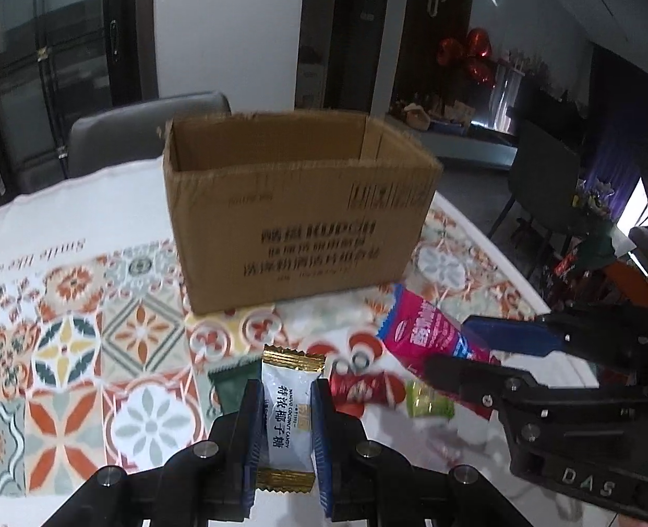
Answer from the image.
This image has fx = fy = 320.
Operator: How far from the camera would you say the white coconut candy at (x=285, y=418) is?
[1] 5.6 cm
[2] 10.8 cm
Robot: 2
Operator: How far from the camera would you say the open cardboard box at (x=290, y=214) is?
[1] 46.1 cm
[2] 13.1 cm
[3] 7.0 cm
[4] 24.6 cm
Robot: 4
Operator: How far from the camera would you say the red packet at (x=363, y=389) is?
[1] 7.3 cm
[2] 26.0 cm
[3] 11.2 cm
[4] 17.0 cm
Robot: 2
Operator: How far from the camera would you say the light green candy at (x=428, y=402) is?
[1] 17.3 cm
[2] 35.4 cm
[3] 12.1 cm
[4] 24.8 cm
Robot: 4
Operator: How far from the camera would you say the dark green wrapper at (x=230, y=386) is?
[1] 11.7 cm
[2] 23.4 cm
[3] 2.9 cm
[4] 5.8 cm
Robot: 2
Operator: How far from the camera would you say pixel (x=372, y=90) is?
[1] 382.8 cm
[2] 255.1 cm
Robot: 2
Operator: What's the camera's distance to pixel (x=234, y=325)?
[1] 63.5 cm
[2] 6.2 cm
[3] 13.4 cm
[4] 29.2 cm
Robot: 4
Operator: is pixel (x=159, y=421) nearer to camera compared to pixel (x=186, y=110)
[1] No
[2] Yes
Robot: 2
